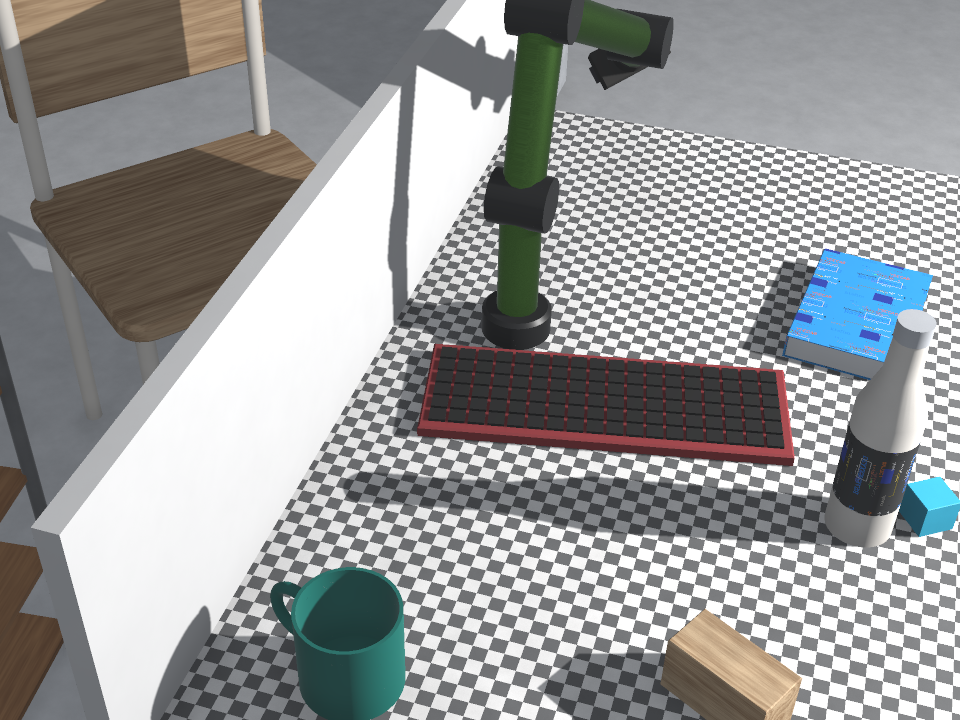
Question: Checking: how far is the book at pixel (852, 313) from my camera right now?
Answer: 54.2 in.

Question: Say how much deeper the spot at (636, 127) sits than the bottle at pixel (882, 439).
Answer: 25.7 in.

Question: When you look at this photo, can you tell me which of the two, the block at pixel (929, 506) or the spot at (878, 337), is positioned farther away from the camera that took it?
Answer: The spot at (878, 337).

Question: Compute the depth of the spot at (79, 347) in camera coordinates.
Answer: 87.5 in.

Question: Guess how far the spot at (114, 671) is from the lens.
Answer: 35.8 in.

